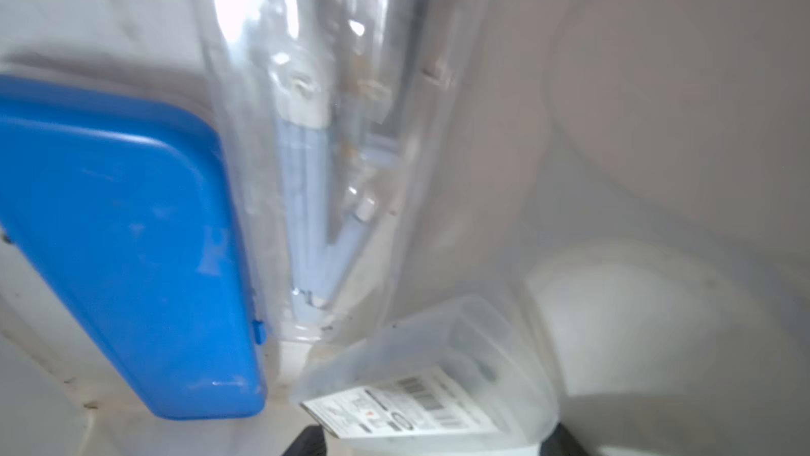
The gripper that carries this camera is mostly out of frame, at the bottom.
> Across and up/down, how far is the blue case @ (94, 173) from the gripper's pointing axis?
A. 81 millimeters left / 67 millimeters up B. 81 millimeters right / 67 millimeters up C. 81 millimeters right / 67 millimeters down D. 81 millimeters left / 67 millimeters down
A
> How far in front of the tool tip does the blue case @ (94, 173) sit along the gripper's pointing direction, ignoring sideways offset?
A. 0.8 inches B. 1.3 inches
A
